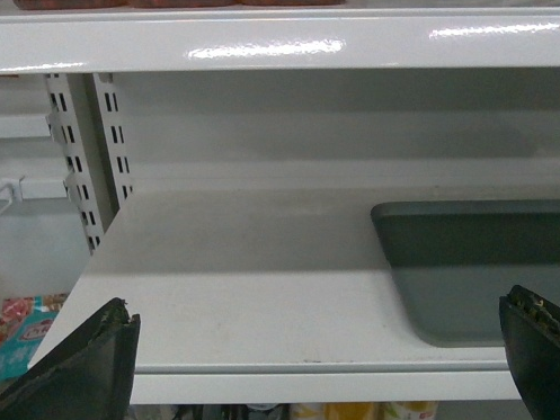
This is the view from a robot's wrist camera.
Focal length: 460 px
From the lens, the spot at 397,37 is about 25.1 cm away.
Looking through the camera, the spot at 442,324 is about 43.8 cm away.
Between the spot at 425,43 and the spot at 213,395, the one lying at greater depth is the spot at 213,395.
